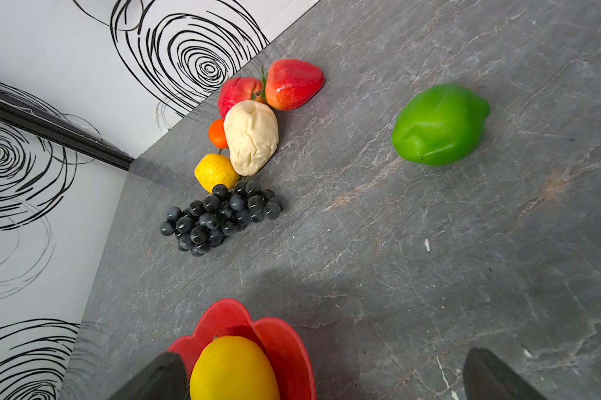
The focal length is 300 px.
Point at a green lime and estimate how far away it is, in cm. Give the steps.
Pixel: (438, 129)
Endpoints: (401, 111), (480, 138)
Size in the image = sqrt((480 - 401)^2 + (138 - 111)^2) = 83 px
Actual size ≈ 5.7 cm
Distance from the camera = focal length * actual size / size in the image = 300 * 5.7 / 83 = 20.6 cm
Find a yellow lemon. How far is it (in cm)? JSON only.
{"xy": [233, 380], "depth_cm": 22.5}
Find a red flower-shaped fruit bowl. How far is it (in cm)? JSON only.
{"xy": [227, 319], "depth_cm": 27.2}
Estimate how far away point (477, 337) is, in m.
0.185
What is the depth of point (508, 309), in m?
0.180
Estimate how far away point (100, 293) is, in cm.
63.2
